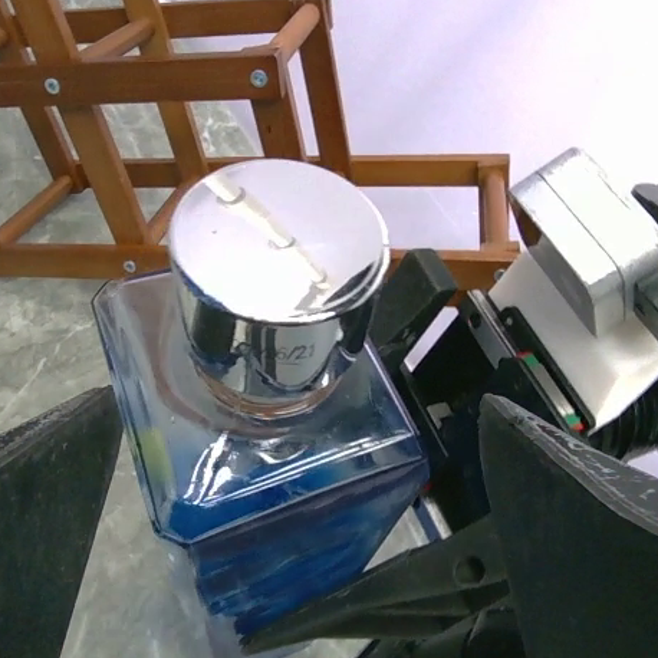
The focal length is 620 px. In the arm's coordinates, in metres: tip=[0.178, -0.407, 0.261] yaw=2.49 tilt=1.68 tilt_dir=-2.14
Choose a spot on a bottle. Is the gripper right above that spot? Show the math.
Bottle: at (282, 464)
Going straight down, the gripper lands: below the image
Error right in the image ≈ -0.005 m
Error up in the image ≈ -0.021 m (measured parallel to the ground, though from here the point appears above the landing spot)
Image right, in the arm's axes = (cos(yaw), sin(yaw)) = (cos(2.49), sin(2.49)) = (-0.795, 0.606)
Image up, in the arm's axes = (-sin(yaw), cos(yaw)) = (-0.606, -0.795)
Move = error right × image right + error up × image up = -0.005 × (-0.795, 0.606) + (-0.021) × (-0.606, -0.795) = (0.017, 0.014) m
Goal = tip + move = (0.178, -0.407) + (0.017, 0.014) = (0.195, -0.393) m
Distance to move = √(0.017² + 0.014²) = 0.022 m
Lined up (within 0.02 m)? 0.022 ≥ 0.02, so no
